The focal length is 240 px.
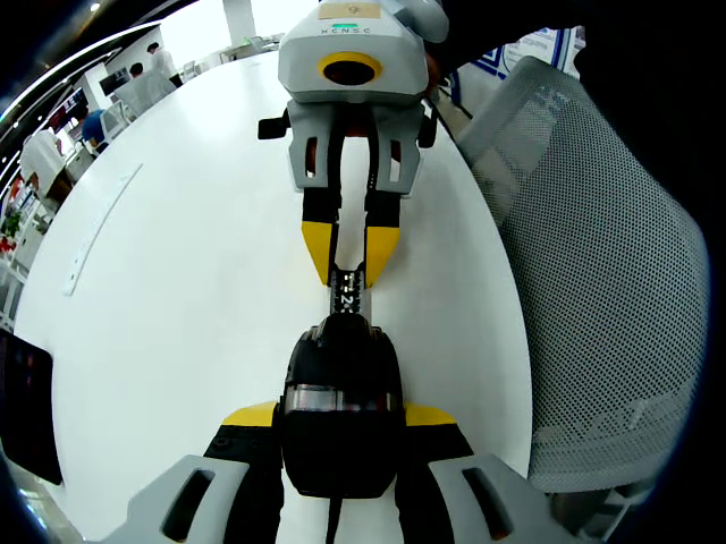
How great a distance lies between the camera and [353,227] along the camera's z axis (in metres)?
0.211

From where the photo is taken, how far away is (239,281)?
19.4cm

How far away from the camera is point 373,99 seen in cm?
10.7

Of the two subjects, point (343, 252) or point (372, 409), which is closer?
point (372, 409)

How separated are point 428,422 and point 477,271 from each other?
0.147 meters

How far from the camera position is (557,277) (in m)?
0.154

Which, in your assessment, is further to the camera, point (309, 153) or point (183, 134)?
point (183, 134)

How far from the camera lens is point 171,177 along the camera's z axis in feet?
0.957

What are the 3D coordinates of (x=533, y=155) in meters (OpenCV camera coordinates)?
(0.199, -0.143, 0.175)

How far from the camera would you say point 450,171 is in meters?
0.244

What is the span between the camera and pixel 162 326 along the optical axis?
0.178 meters

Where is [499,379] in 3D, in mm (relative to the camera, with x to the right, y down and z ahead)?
(113, 70, 147)

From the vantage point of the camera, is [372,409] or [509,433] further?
[509,433]

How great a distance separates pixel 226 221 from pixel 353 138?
196 millimetres

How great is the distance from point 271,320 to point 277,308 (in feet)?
0.033

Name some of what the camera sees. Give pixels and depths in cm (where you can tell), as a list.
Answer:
- black tape measure (340, 398): 7.4 cm
- grey mesh chair (597, 285)

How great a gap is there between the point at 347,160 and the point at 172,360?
0.925 feet

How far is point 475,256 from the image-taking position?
0.193 m
